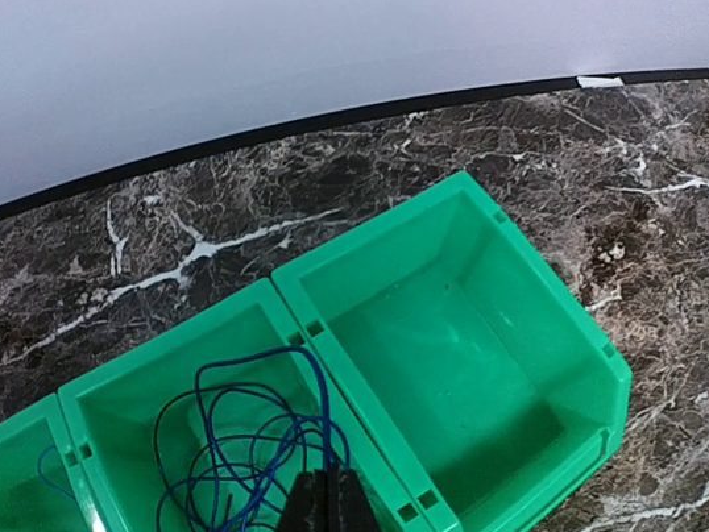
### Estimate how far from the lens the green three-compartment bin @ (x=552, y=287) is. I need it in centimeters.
21.2 cm.

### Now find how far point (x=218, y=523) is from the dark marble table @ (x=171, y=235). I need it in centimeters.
20.0 cm.

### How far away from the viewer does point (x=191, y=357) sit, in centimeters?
20.8 cm.

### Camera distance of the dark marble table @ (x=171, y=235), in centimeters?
31.0 cm.

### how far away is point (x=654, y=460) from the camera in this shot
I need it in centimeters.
24.2 cm.

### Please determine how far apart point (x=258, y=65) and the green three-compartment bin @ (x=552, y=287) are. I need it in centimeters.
26.3 cm.

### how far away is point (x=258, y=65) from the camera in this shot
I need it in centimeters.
32.2 cm.

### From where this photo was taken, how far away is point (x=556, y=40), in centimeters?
37.7 cm.

